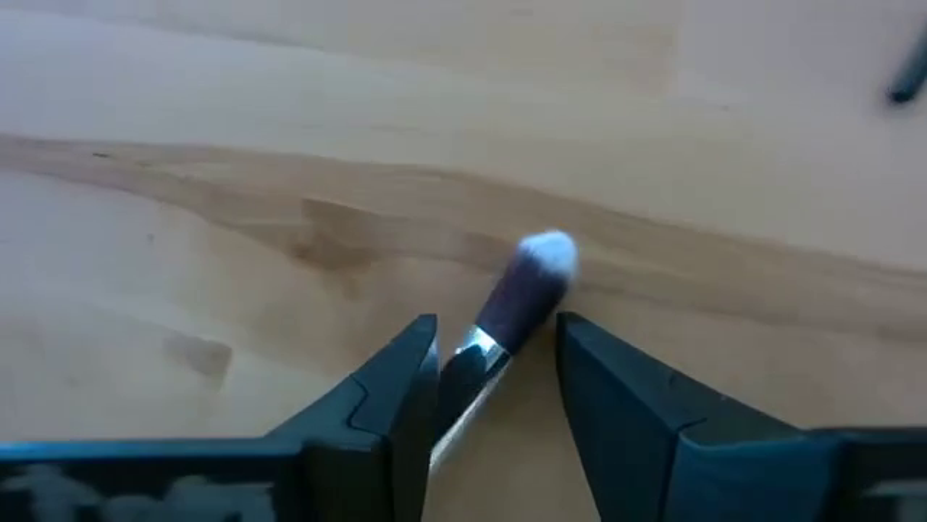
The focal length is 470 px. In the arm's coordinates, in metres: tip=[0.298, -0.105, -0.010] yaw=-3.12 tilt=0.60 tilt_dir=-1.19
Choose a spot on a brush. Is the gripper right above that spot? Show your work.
Brush: at (526, 296)
Spot straight below the gripper: (506, 337)
Gap right in the image ≈ 0.005 m
Gap up in the image ≈ 0.009 m
Image right, in the arm's axes = (cos(yaw), sin(yaw)) = (cos(-3.12), sin(-3.12)) = (-1.000, -0.022)
Image up, in the arm's axes = (-sin(yaw), cos(yaw)) = (0.022, -1.000)
Move = gap right × image right + gap up × image up = 0.005 × (-1.000, -0.022) + 0.009 × (0.022, -1.000) = (-0.005, -0.009) m
Goal = tip + move = (0.298, -0.105) + (-0.005, -0.009) = (0.293, -0.114) m
Distance to move = √((-0.005)² + (-0.009)²) = 0.010 m
Lined up (within 0.02 m)? 0.010 < 0.02, so yes
